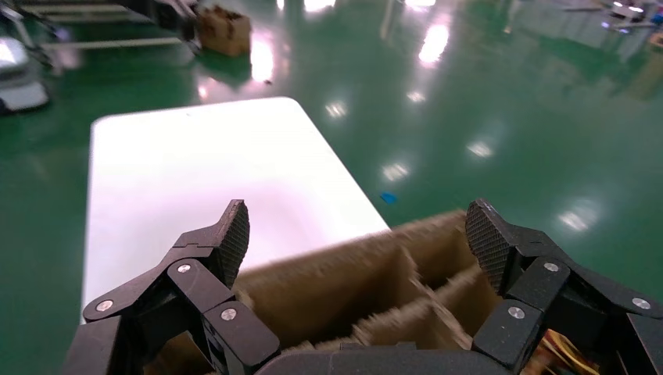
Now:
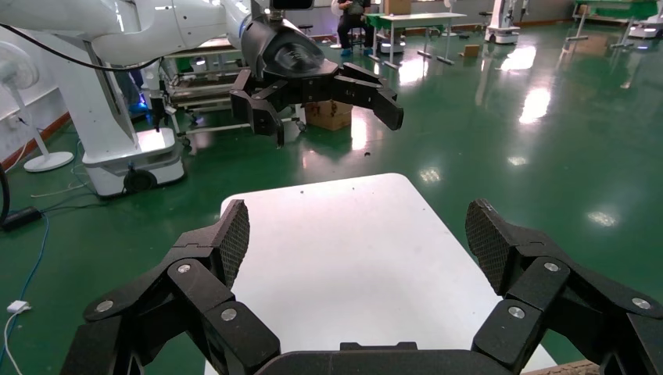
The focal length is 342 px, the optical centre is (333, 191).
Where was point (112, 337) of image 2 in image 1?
on the gripper
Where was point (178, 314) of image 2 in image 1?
on the gripper
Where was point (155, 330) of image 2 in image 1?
on the gripper
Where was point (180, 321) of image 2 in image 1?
on the gripper
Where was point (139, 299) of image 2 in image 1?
on the gripper
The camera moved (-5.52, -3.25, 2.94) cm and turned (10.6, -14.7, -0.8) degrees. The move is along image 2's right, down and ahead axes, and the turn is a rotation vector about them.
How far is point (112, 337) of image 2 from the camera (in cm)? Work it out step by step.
Same point in image 1: it moves with the camera, so can't triangulate
Depth by eye ≈ 7.6 cm
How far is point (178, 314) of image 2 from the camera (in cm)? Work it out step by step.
Same point in image 1: it moves with the camera, so can't triangulate
Depth by eye ≈ 9.8 cm
